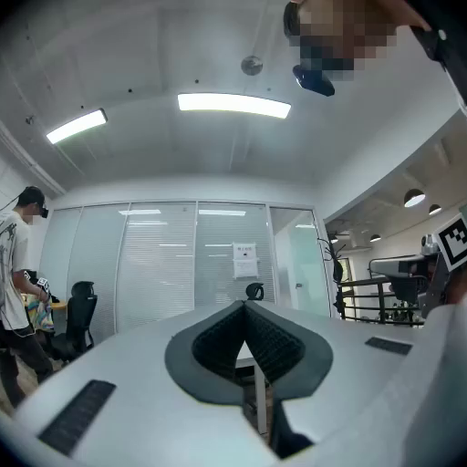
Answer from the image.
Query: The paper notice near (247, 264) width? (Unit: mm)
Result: roughly 338 millimetres
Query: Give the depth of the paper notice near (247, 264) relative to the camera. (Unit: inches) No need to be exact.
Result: roughly 72 inches
